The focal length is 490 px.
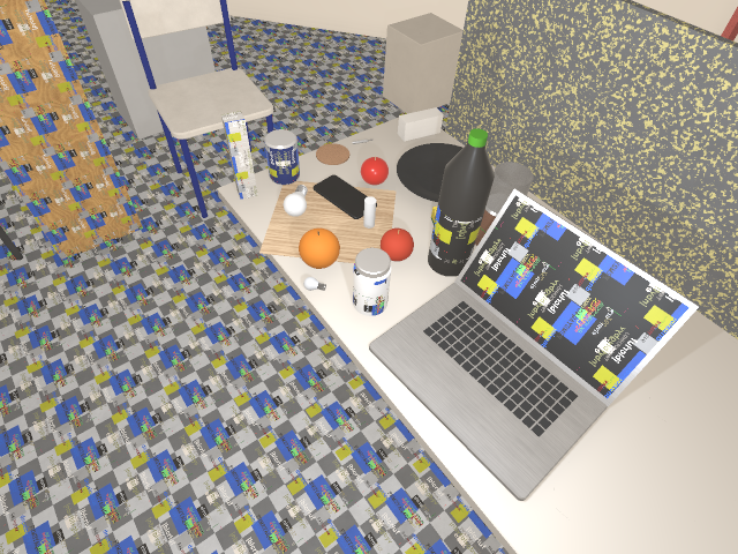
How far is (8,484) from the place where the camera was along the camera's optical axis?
4.992 ft

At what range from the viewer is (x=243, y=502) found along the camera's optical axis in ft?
4.965

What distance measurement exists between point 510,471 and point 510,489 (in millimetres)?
27

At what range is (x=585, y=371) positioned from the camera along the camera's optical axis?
0.845m

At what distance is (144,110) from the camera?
2603 mm

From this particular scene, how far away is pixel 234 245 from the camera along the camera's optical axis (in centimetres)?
221.0

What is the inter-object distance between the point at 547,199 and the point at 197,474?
1356 millimetres

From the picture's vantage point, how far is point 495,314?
0.940 m

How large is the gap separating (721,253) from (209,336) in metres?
1.634

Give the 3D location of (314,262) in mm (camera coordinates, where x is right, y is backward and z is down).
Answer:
(-108, -970, -28)

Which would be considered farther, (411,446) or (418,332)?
(411,446)

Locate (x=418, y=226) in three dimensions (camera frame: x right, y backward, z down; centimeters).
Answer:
(11.0, -110.6, -11.3)

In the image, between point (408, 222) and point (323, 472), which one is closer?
point (408, 222)

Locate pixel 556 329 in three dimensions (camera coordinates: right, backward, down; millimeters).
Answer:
(333, -871, 93)

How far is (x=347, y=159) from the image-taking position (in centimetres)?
125.4

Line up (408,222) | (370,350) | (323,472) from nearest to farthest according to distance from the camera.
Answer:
1. (370,350)
2. (408,222)
3. (323,472)

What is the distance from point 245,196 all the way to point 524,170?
64.3cm

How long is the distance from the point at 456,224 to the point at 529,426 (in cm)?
37.0

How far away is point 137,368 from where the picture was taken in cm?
179.4

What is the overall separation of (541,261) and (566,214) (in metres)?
0.528

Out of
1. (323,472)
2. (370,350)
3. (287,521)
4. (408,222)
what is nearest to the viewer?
(370,350)

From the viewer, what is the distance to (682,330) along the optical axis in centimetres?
94.8
